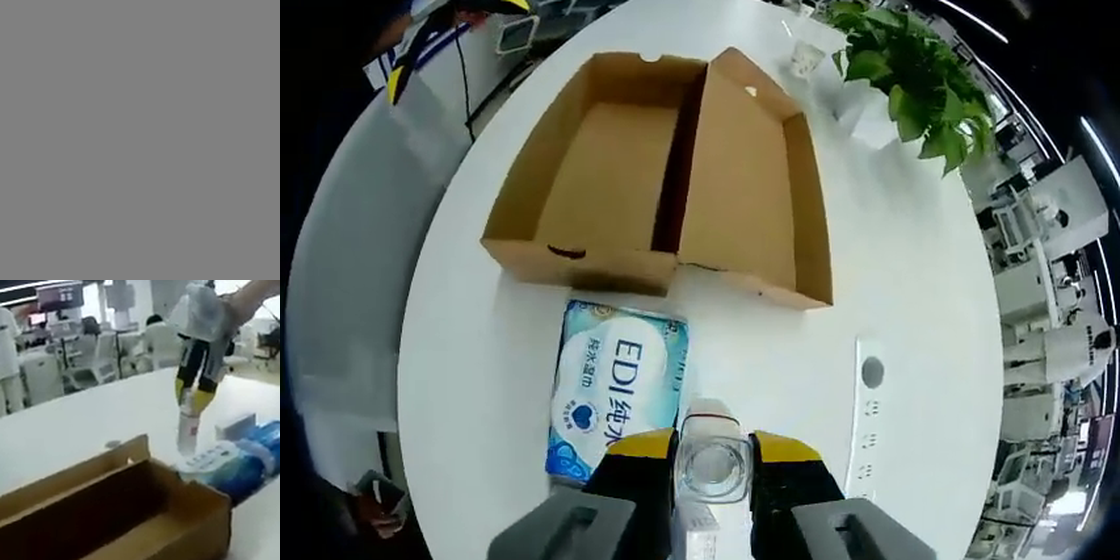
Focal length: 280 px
Operator: At what distance from the camera does the brown shoe box seen at x=95, y=539 appear? Report lengths in centimeters.
Robot: 37.2
Operator: Estimate the distance from the camera to the packet seen at x=257, y=453. Report lengths in centimeters.
Robot: 44.5
Operator: Which is the closer of the two, the spot at pixel x=226, y=511 or the bottle seen at x=184, y=434?
Robot: spot at pixel x=226, y=511
Operator: Compare the depth of the spot at pixel x=14, y=346 and the spot at pixel x=93, y=300. Which is farther?
Robot: spot at pixel x=93, y=300
Operator: how far between the spot at pixel x=226, y=511 and the brown shoe box seen at x=95, y=539
Report lengths in centimeters.
Robot: 19.2
Operator: Who's farther from the camera here, the spot at pixel x=200, y=532 or the spot at pixel x=82, y=395?
Robot: spot at pixel x=82, y=395
